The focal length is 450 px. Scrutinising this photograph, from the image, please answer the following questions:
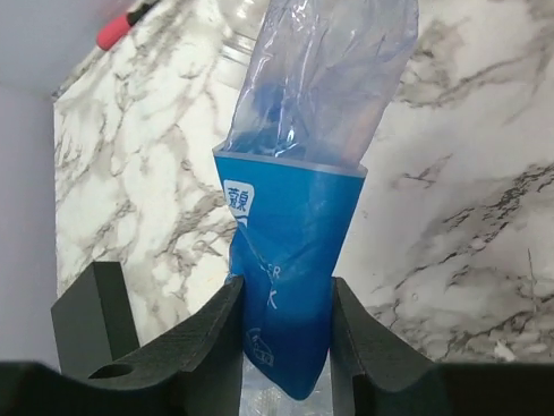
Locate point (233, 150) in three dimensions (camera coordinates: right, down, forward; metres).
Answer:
(-0.012, -0.016, 0.125)

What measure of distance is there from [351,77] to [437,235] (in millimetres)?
109

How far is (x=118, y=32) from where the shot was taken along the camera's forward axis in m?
0.449

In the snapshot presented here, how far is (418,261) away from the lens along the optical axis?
208 mm

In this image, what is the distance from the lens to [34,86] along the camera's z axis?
0.574 meters

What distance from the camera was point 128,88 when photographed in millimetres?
425

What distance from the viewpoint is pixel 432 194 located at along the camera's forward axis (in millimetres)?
207

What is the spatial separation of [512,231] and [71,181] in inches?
17.81

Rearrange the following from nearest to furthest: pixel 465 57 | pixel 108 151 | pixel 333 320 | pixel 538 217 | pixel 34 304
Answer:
pixel 333 320 → pixel 538 217 → pixel 465 57 → pixel 108 151 → pixel 34 304

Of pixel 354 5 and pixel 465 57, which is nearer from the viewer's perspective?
pixel 354 5

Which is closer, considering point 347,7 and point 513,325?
point 347,7

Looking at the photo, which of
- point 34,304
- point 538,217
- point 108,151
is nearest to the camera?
point 538,217

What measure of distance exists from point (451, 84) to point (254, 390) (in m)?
0.162

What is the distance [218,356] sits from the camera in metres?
0.088

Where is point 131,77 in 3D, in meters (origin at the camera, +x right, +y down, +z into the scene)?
(-0.133, -0.119, 0.424)

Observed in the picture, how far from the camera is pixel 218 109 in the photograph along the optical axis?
1.078 feet

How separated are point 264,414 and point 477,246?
0.117 metres

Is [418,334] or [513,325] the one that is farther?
[418,334]

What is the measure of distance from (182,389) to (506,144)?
17.4 centimetres

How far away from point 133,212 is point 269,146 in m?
0.305

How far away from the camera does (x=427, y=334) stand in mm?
201

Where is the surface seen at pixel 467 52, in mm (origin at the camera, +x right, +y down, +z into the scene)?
(88, -72, 202)

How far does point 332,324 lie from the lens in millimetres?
99
